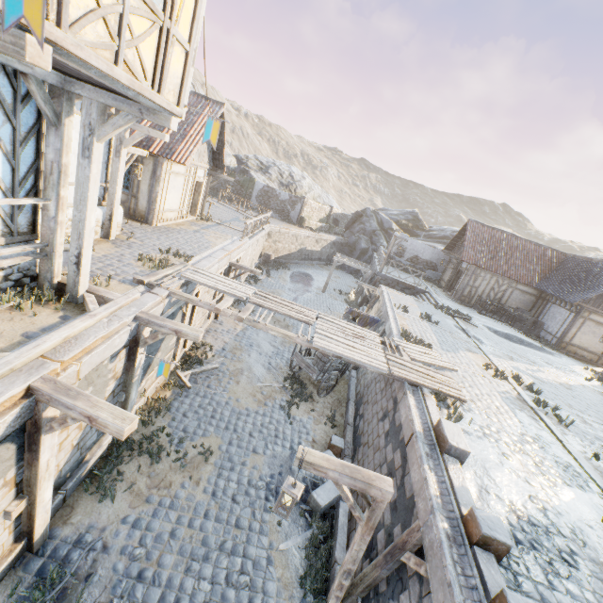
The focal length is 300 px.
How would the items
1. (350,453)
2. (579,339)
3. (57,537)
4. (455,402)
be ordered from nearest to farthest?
(57,537)
(455,402)
(350,453)
(579,339)

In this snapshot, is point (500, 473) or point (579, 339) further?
point (579, 339)

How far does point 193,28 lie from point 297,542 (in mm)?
9953

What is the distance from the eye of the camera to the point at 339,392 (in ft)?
40.8

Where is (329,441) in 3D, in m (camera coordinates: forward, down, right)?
(9.48, 4.40, 0.87)

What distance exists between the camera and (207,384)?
1019cm

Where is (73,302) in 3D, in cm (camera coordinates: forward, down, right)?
(615, 3, -466)

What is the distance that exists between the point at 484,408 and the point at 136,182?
15.1 metres

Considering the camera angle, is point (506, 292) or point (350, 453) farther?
point (506, 292)

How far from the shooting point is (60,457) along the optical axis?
5.34 meters

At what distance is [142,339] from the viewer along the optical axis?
6.61 metres

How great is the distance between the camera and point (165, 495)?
6.56 metres

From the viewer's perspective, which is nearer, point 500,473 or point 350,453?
point 500,473

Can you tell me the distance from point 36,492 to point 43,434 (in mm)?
1134

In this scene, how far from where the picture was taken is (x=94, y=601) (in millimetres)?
4770

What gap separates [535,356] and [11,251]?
2005 centimetres

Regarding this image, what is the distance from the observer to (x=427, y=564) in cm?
403

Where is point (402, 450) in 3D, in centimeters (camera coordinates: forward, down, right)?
(654, 324, 220)

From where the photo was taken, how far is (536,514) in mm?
5086

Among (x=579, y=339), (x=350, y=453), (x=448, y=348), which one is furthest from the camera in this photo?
(x=579, y=339)

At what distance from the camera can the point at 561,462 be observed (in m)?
6.89

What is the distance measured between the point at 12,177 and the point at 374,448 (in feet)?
30.8

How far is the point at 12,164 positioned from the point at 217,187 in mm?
30349
